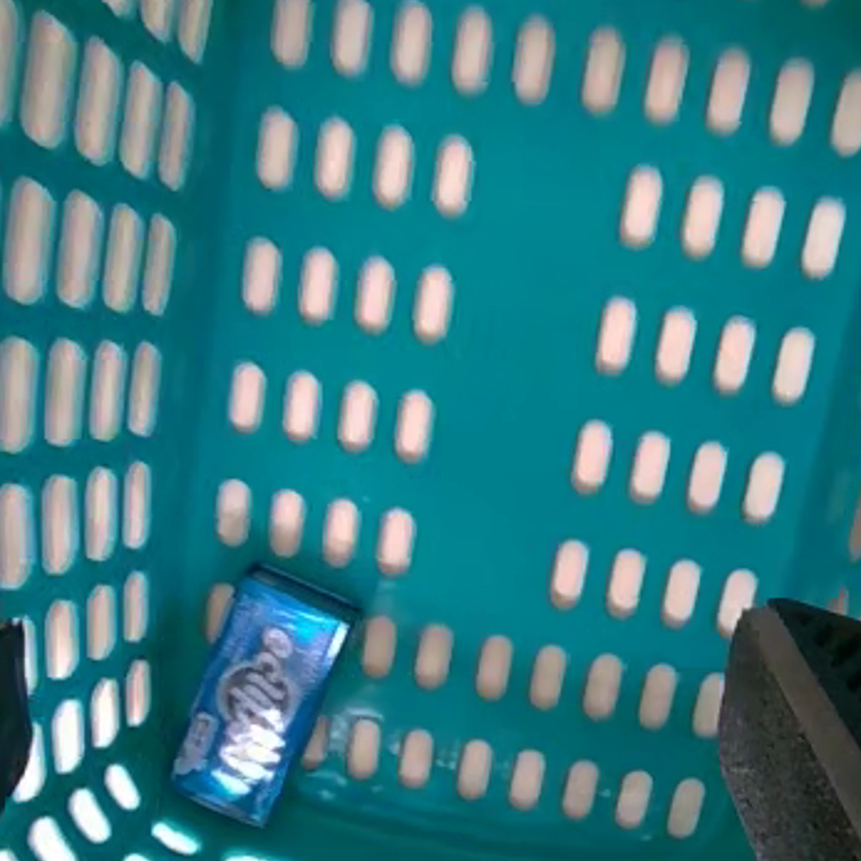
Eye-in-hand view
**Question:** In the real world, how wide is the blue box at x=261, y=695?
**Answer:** Approx. 1.5 in

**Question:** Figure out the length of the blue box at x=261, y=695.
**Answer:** Approx. 3.2 in

